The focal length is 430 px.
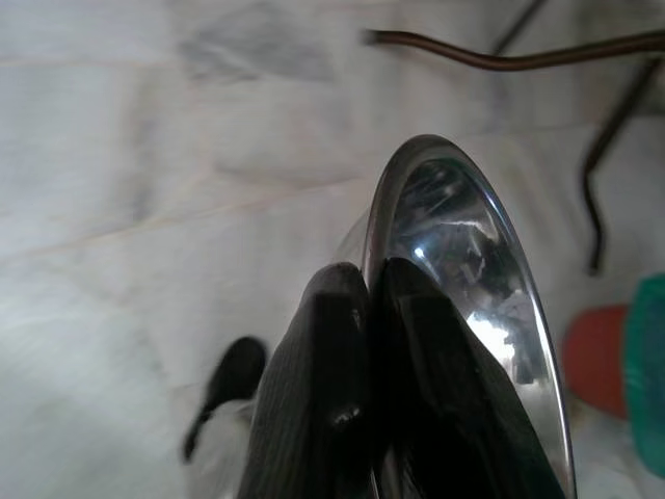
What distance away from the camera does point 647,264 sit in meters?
0.876

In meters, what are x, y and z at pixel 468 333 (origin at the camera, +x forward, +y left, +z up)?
(0.069, -0.021, -0.014)

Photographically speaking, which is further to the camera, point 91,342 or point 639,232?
point 639,232

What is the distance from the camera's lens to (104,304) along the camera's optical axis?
586 millimetres

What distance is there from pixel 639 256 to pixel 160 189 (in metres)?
0.941

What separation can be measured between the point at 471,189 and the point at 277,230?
1.677 ft

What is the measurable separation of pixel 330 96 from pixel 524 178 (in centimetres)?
40.8

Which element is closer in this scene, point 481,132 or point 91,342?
point 91,342

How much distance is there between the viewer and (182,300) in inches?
24.07

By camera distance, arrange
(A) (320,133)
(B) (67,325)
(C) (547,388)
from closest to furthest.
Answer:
(C) (547,388) < (B) (67,325) < (A) (320,133)

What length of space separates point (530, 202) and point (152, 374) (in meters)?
0.731

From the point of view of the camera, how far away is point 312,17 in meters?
0.780

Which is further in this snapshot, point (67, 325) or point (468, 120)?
point (468, 120)

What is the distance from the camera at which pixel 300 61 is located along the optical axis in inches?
30.15

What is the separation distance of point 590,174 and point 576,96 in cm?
31.0

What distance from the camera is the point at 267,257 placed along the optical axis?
2.155 feet

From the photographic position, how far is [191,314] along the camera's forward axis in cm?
61.2

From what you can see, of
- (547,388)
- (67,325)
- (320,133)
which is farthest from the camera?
(320,133)

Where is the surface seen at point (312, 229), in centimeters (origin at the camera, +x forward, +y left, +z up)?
(69.9, 4.2, 3.4)

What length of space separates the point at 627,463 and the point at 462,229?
920 millimetres

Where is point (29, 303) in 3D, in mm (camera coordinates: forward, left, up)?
(564, 419, -73)

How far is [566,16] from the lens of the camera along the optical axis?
897mm

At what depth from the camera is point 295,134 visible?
74.1cm
